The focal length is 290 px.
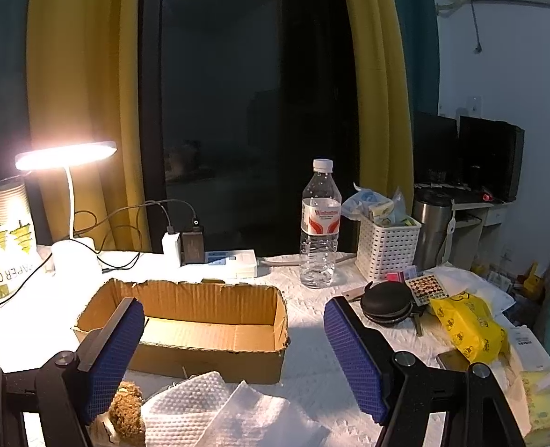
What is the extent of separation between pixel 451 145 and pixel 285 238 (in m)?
1.24

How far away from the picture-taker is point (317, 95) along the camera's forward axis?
3.222 ft

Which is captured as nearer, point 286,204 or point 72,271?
point 72,271

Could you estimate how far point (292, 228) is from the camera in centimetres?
111.8

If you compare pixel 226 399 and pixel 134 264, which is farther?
pixel 134 264

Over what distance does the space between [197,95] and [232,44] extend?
0.719 feet

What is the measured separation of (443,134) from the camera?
1446 millimetres

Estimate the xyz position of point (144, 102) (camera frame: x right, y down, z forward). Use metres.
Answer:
(-0.385, -0.371, 0.753)

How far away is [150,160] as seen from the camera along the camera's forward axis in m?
0.82

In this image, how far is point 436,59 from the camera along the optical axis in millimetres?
1264

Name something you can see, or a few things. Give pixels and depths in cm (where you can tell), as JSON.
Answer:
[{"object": "open cardboard box", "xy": [201, 328], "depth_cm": 39.3}, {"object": "counter", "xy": [333, 367]}]

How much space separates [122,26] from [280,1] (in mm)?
625

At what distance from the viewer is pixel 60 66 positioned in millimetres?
433

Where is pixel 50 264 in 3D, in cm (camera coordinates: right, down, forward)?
(-48.3, 9.2, 48.4)

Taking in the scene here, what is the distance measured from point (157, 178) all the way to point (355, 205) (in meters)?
0.61

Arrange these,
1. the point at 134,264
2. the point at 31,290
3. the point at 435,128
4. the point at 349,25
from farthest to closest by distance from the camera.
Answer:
1. the point at 435,128
2. the point at 349,25
3. the point at 134,264
4. the point at 31,290

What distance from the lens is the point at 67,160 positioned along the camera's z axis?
1.092ft

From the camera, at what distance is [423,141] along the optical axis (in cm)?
141.6
